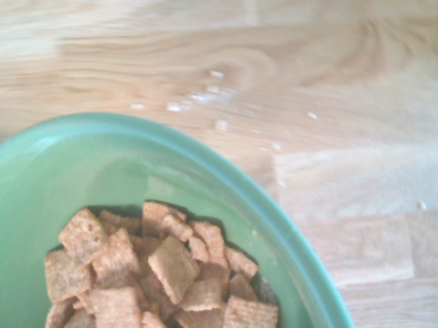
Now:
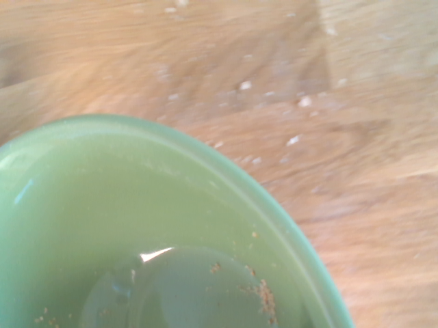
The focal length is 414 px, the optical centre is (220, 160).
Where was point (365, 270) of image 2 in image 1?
out of view
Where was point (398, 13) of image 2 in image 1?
[323, 180]
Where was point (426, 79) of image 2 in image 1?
[336, 225]
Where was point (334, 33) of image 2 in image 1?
[284, 185]
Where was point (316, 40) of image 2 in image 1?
[272, 188]
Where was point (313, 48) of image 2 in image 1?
[270, 192]
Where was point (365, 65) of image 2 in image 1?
[301, 210]
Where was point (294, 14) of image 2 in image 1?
[259, 166]
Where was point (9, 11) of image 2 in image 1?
[21, 115]
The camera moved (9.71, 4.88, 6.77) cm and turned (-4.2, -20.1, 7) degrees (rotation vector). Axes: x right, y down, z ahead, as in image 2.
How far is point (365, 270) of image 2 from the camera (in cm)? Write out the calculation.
In image 1: out of view, so can't triangulate
Estimated depth ≈ 20.2 cm
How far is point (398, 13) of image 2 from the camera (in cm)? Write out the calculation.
In image 1: (323, 180)
Lens distortion: small
Corrected for the turn = (323, 180) rotated by (4.2, 20.1, -7) degrees = (500, 125)
Shift in y = 125 - 13 = 112 px
Pixels from centre = 125 - 160 = -35 px
Depth = (focal length · move down - pixels from centre · move ahead) / shift = (414 · 4.88 - (-35) · 6.77) / 112 = (2020.32 - (-236.95)) / 112 = 2257.27 / 112 = 20.2 cm
